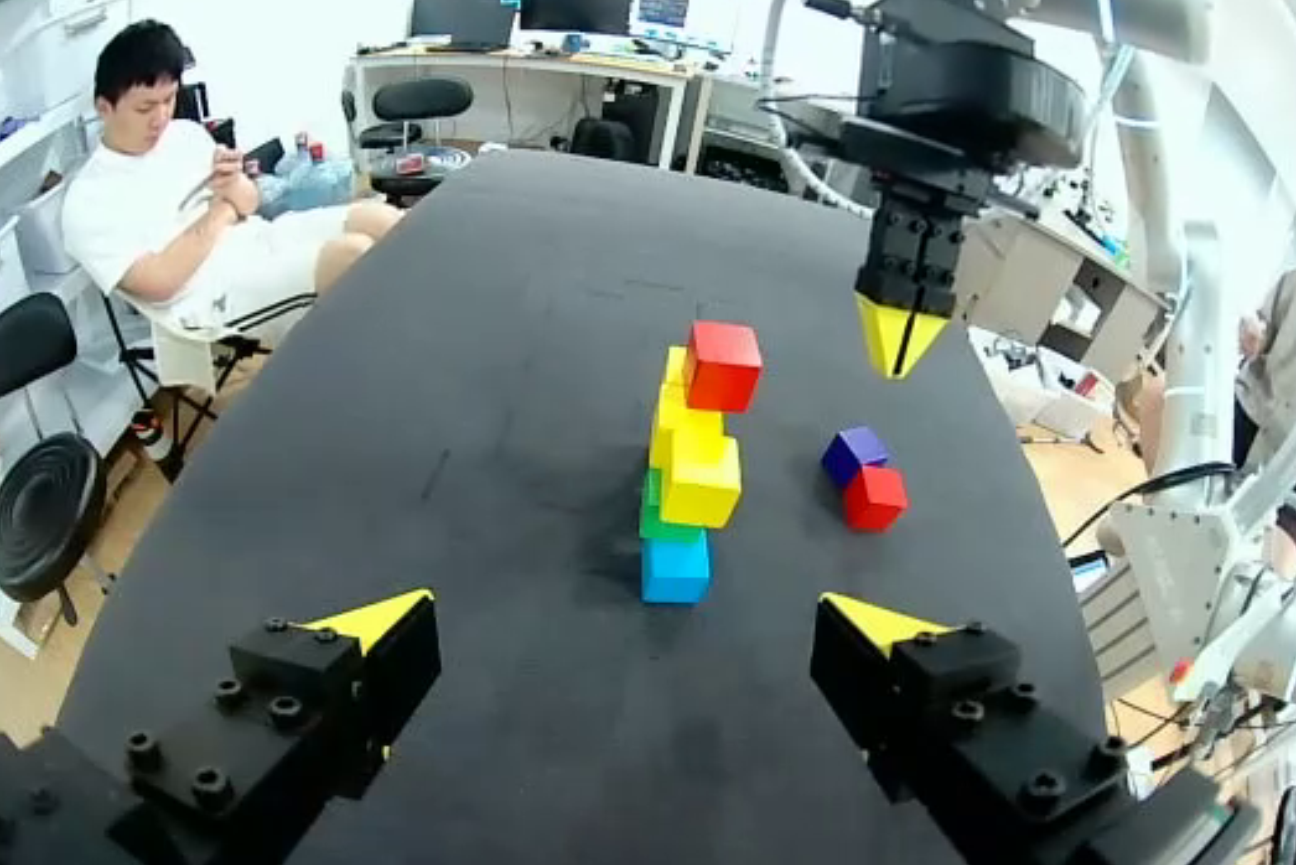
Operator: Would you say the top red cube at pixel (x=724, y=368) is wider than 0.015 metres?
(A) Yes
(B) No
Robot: A
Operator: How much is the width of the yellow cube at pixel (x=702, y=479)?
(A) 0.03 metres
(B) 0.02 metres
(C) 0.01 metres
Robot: A
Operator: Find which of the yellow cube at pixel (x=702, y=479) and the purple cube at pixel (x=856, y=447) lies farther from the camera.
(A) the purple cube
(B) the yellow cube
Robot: A
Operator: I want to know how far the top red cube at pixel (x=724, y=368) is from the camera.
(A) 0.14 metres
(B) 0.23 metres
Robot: B
